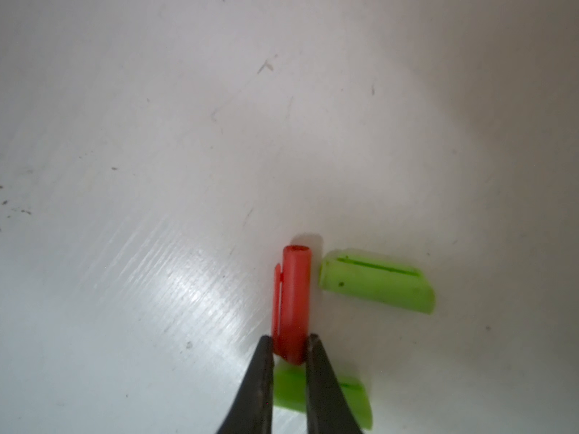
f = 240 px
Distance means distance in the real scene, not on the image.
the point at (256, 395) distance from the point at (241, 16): 4.6 inches.
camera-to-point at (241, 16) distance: 3.4 inches.
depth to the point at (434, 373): 4.0 inches.
